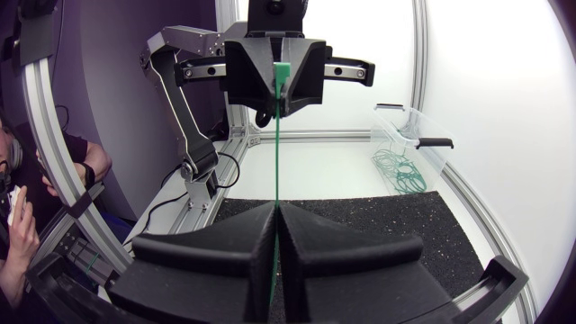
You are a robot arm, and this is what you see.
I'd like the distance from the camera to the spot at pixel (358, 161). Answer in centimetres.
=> Roughly 64.8 centimetres.
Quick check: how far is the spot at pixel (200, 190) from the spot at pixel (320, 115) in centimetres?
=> Best guess: 53.7 centimetres.
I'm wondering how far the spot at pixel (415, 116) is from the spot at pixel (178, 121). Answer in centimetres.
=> Estimated: 69.2 centimetres.
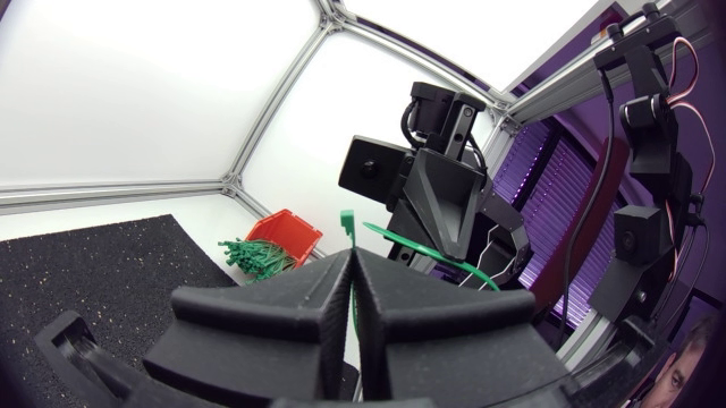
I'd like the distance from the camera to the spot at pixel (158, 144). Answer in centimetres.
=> Roughly 53.1 centimetres.
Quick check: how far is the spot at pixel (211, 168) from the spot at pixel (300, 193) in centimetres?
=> Best guess: 33.2 centimetres.
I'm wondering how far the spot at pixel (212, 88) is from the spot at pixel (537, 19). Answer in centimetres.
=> Estimated: 80.1 centimetres.
